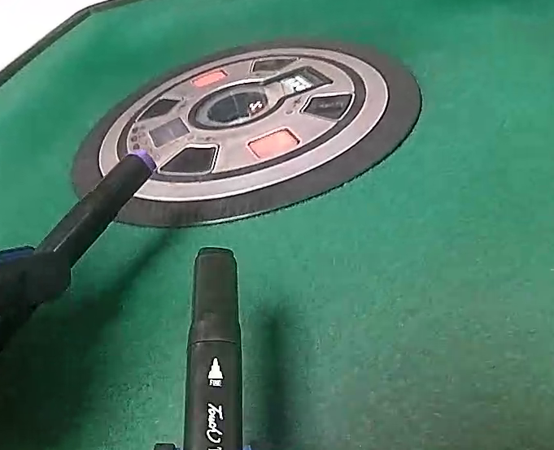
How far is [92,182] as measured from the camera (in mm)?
277

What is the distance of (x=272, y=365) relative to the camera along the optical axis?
0.160 metres

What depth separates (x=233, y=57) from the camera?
37.7 cm

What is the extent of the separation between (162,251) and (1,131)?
0.291 meters

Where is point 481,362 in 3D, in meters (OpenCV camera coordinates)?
(0.066, 0.040, 0.145)

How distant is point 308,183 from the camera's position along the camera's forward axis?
229 millimetres

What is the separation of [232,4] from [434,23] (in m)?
0.232

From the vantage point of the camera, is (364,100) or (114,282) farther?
(364,100)

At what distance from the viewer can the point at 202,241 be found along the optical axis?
0.701 feet

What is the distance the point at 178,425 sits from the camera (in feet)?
0.484

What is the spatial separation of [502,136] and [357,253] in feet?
0.366

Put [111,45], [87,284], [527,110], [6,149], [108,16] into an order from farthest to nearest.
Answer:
[108,16] > [111,45] > [6,149] > [527,110] > [87,284]

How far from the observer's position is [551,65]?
0.951ft

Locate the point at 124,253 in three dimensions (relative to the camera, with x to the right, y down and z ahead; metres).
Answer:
(-0.069, 0.012, 0.220)

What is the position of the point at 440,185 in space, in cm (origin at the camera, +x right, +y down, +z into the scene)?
(7.2, -2.0, 21.3)

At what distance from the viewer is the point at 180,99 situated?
1.094 feet

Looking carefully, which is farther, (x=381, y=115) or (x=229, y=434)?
(x=381, y=115)

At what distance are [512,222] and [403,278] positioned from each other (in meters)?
0.056

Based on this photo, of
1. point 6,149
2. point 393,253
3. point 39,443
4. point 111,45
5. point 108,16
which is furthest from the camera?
point 108,16

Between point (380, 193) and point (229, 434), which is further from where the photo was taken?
point (380, 193)

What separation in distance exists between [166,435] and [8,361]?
8.8cm

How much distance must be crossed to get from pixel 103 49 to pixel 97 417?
1.486ft

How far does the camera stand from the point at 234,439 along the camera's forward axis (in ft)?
0.346
